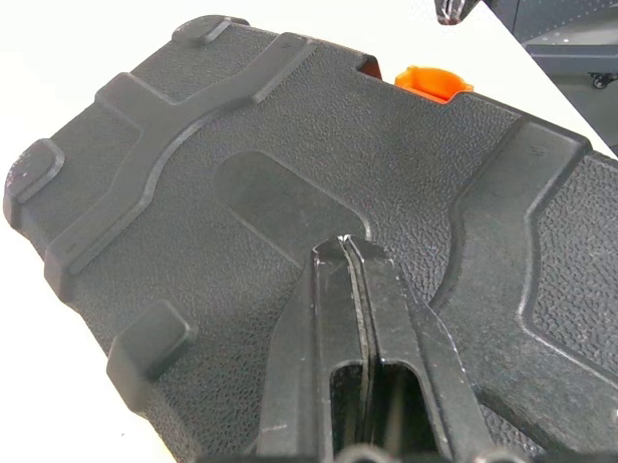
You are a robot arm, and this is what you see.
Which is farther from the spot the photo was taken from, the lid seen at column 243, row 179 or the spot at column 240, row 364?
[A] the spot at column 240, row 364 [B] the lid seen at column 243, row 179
[B] the lid seen at column 243, row 179

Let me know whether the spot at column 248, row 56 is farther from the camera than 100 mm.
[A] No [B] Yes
[B] Yes

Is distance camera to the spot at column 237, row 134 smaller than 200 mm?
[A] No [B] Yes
[B] Yes

